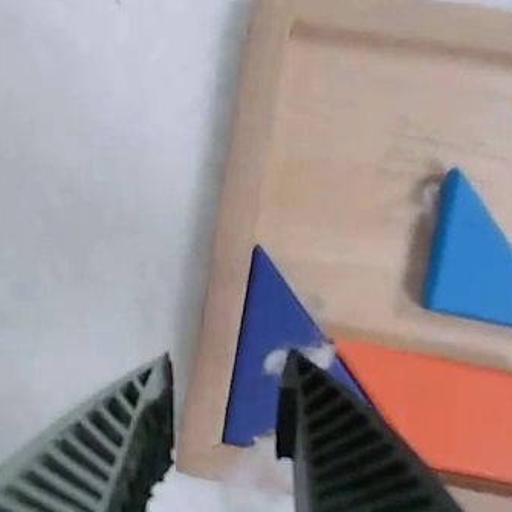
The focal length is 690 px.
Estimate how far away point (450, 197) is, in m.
0.17
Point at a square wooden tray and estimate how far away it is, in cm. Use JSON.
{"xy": [373, 90], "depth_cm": 17.4}
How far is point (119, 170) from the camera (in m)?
0.18
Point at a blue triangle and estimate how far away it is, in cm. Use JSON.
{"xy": [479, 280], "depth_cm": 16.7}
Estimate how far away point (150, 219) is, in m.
0.18
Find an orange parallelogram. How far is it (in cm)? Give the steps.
Pixel: (476, 422)
Opposite edges: (466, 476), (488, 368)
Size in pixels = sqrt((488 - 466)^2 + (476 - 368)^2) = 110 px
Physical size: about 2.7 cm
Distance from the camera = focal length * physical size / size in pixels = 690 * 2.7 / 110 = 16.9 cm
